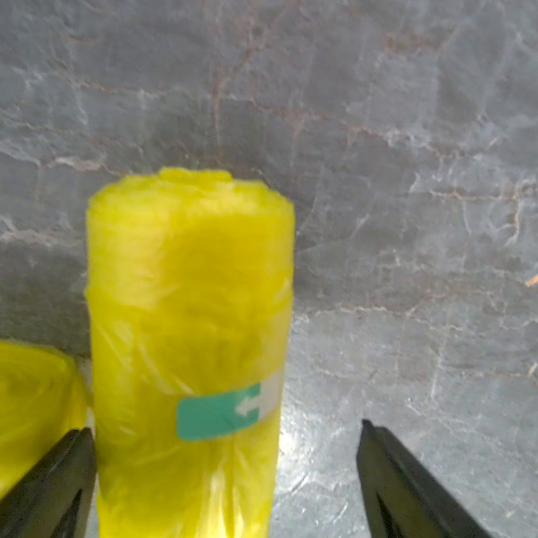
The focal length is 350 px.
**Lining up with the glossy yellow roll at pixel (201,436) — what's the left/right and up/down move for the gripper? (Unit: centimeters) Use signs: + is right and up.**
(-0.5, 1.7)

